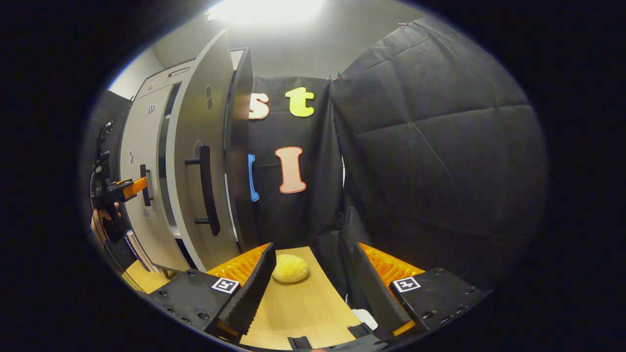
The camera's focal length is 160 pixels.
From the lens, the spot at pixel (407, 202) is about 35 cm away.
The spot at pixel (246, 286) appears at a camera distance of 6 cm.
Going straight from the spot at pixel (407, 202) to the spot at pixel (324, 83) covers 70 cm.
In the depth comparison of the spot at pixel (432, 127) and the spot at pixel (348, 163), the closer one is the spot at pixel (432, 127).
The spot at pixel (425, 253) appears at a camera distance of 29 cm.
